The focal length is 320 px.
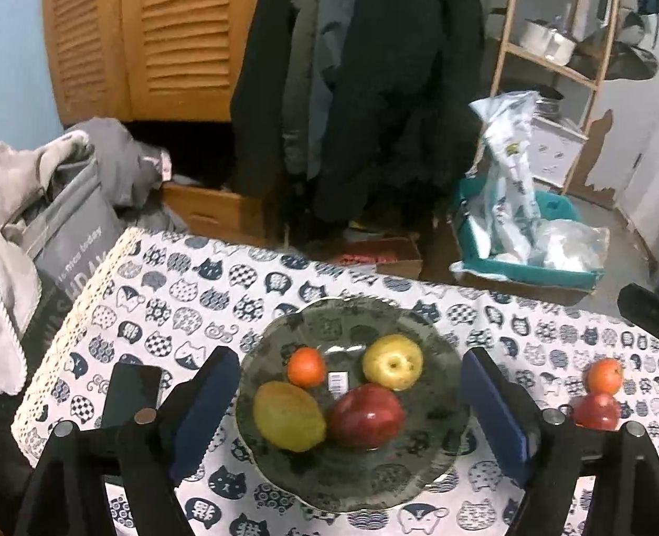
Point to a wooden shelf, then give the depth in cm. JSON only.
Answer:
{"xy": [551, 67], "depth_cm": 52.4}

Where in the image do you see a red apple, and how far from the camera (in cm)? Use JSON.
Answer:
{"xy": [367, 417], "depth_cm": 27.3}

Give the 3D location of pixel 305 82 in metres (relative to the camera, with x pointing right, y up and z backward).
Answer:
(-0.045, 0.312, -0.478)

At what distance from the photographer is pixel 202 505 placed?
243 millimetres

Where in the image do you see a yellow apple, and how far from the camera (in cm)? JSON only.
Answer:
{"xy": [393, 361], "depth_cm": 30.4}

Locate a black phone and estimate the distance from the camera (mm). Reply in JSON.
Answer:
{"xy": [133, 392], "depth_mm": 315}

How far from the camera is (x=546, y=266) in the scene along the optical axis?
54.9cm

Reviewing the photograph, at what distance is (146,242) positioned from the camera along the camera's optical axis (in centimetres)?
46.0

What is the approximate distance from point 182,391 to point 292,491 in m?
0.24

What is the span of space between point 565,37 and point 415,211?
0.65 m

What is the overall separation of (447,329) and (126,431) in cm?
39.8

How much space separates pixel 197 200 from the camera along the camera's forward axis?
836 mm

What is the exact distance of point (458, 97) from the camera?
493mm

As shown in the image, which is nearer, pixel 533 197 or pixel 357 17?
pixel 357 17

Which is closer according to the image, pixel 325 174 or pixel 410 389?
pixel 410 389

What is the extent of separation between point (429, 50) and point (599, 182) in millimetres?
1698

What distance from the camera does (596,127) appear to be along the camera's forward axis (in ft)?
3.73

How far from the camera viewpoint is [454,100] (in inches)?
19.49

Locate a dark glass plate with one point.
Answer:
(434,470)

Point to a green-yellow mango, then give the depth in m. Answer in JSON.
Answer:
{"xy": [289, 416], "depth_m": 0.273}

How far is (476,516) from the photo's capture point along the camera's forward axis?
23.0 centimetres

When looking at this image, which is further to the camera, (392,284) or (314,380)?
(392,284)

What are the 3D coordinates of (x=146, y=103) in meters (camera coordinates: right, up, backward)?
(-0.469, 0.407, -0.639)
